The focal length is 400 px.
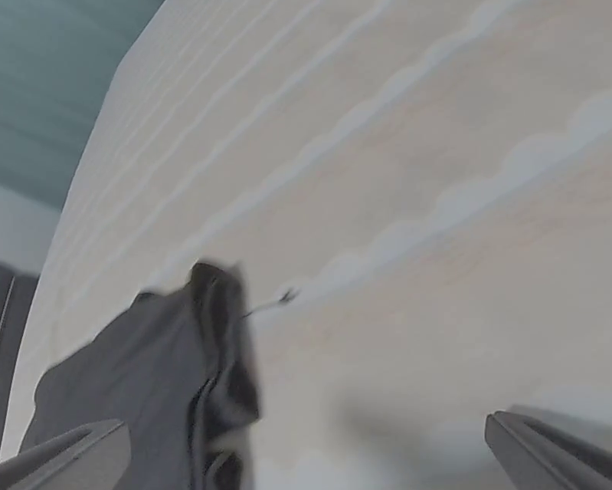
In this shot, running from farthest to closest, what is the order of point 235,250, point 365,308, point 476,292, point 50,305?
point 50,305, point 235,250, point 365,308, point 476,292

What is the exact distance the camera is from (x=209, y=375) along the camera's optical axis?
0.572 feet

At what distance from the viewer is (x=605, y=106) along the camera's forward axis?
0.343ft

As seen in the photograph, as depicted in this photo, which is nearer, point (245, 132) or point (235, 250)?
point (235, 250)

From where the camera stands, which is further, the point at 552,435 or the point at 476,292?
the point at 476,292

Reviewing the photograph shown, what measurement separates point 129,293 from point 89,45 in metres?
1.692

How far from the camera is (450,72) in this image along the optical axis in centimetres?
15.7

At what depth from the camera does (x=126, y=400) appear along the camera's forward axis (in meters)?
0.222

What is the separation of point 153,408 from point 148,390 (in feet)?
0.042

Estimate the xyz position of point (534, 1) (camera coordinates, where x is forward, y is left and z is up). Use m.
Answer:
(0.136, -0.096, 0.100)

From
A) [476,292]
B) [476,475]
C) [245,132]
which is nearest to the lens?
[476,475]

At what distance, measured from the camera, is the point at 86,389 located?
272mm

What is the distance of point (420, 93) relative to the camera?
166 millimetres

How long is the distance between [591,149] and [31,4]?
77.08 inches

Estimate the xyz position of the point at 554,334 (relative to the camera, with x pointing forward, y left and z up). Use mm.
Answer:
(98, -68, -25)

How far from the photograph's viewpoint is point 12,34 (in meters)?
1.350

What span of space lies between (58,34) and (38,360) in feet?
5.108

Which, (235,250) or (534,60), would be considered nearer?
(534,60)

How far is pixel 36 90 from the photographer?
1604 mm

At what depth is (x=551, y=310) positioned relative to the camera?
10.0 centimetres

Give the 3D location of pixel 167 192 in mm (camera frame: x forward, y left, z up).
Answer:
(343, 124, 47)

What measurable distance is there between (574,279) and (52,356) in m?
0.564

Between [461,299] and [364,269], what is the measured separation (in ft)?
0.140
